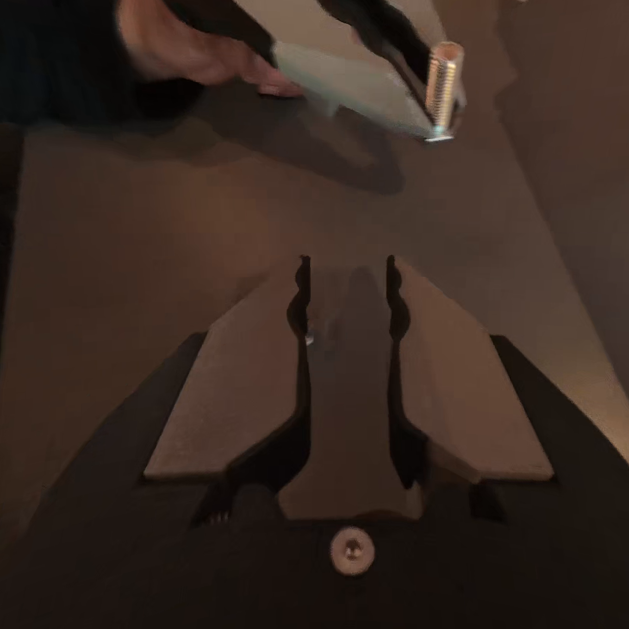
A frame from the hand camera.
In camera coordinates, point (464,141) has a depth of 21 centimeters.
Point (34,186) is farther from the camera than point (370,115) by 15 centimeters.
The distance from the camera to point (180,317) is 24 centimeters.
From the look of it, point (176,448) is 7 centimeters from the camera.
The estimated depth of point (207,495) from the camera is 6 centimeters.
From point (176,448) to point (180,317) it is 18 centimeters.
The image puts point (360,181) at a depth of 22 centimeters.
